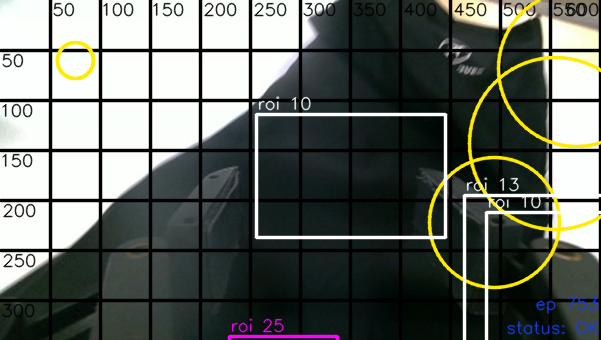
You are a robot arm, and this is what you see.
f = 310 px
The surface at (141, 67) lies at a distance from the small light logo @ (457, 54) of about 24cm.
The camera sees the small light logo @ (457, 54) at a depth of 23cm.
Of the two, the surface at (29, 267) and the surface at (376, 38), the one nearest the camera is the surface at (29, 267).
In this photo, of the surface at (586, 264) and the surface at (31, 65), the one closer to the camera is the surface at (586, 264).
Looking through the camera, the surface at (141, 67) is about 23cm away.
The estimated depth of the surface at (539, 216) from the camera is 17cm.
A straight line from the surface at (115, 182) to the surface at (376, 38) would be 20cm long.
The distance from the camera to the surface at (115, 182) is 18cm.
